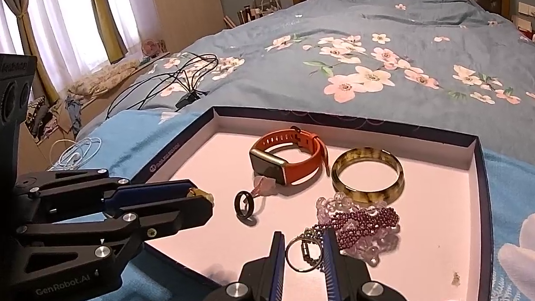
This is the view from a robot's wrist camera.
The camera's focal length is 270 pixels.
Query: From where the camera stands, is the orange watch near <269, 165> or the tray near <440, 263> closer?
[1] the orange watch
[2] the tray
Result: 2
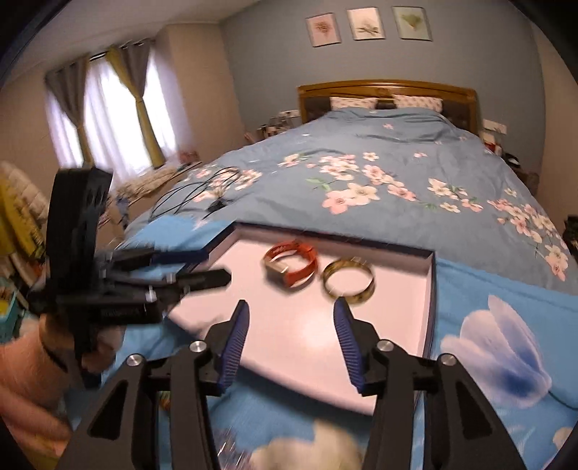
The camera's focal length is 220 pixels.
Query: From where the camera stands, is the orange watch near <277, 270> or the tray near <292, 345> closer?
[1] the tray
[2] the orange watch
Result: 1
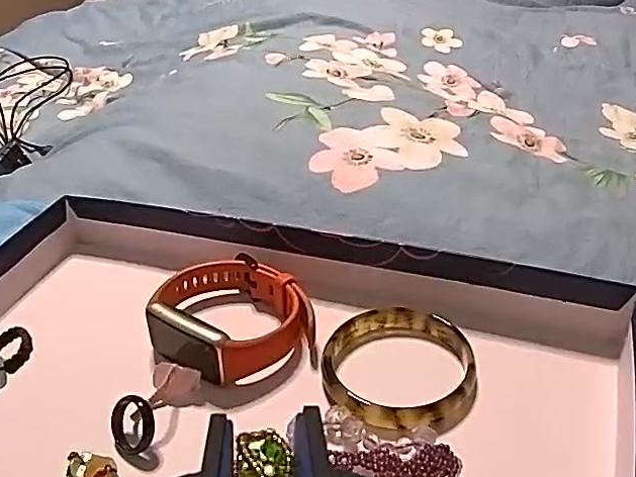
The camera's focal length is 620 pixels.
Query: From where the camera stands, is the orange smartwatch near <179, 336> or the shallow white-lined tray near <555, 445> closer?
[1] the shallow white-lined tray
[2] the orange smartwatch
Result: 1
